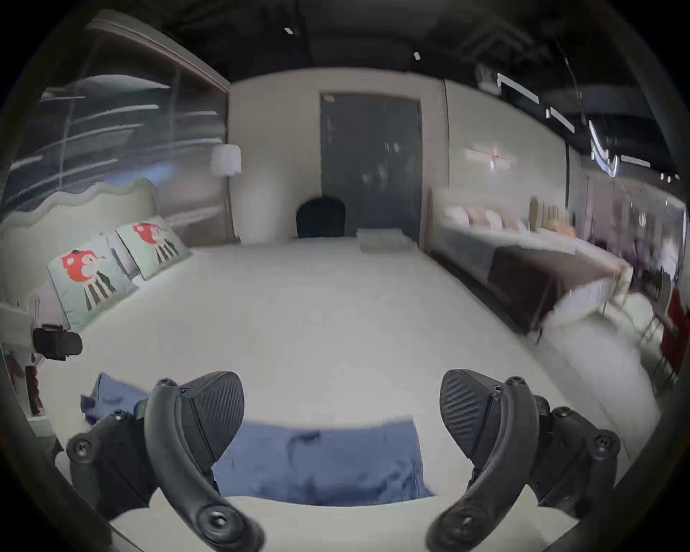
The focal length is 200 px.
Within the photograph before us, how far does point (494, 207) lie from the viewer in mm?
2486

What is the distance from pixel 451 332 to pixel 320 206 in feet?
5.675

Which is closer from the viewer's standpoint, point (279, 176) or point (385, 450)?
point (385, 450)

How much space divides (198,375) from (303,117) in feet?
9.860

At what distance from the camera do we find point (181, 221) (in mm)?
1579

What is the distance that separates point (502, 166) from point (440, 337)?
12.217 ft

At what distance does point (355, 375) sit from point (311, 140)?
2.847 metres

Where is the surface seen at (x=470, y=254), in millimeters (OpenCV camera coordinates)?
(1253, -222, 1788)

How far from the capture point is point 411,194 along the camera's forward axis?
2672 millimetres

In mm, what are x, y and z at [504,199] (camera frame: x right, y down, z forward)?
(2590, -1255, 2507)

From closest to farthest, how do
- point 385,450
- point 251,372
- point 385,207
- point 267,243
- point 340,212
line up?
point 385,450, point 251,372, point 267,243, point 340,212, point 385,207

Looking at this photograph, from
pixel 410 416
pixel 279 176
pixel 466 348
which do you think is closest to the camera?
pixel 410 416

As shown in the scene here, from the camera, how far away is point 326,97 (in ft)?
6.777

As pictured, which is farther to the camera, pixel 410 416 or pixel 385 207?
pixel 385 207

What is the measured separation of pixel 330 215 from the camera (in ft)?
6.120

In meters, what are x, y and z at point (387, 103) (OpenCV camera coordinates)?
(0.585, -2.413, 2.124)

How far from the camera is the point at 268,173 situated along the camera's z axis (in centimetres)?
241.5

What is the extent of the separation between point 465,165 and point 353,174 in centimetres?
175.0

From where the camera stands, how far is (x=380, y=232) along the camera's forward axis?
1268mm

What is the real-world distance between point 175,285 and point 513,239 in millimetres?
2636

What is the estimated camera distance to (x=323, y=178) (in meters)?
2.530

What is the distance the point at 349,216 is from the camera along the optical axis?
2757 mm

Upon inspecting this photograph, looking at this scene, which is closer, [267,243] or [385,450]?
[385,450]
